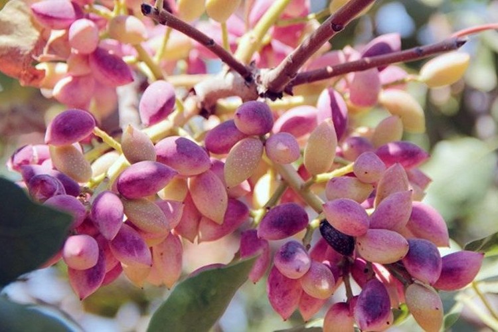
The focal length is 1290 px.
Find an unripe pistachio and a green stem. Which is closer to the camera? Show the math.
Unripe pistachio: at (144, 179), depth ~ 43.7 cm
Green stem: at (334, 173), depth ~ 48.3 cm
Depths: 43.7 < 48.3
Closer to the camera: unripe pistachio
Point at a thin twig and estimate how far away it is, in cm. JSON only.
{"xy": [377, 61], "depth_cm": 49.2}
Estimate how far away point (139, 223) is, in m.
0.440
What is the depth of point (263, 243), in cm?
47.2
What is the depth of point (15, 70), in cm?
51.1
